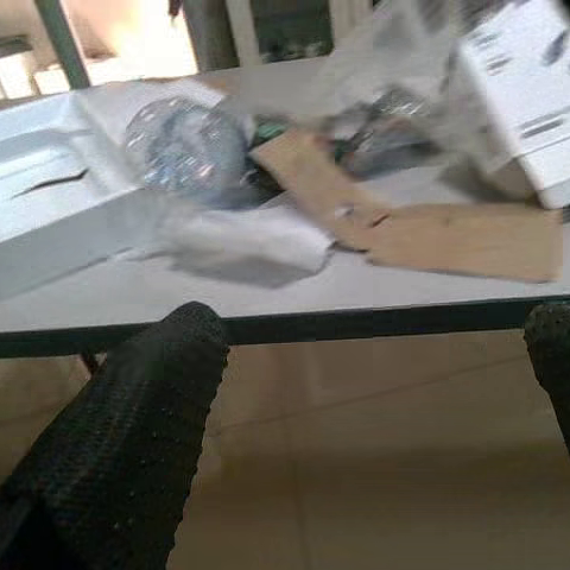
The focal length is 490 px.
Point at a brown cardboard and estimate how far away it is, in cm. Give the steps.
Position in the image: (429, 226)
Edges: (273, 176), (561, 266)
Apparent size = √((561 - 273)² + (266 - 176)²) = 302 px
Physical size ≈ 14.1 cm
Distance = focal length × physical size / apparent size = 490 × 14.1 / 302 = 22.9 cm
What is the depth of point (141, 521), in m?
0.065
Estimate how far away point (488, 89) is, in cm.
24.3
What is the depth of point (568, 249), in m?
0.222
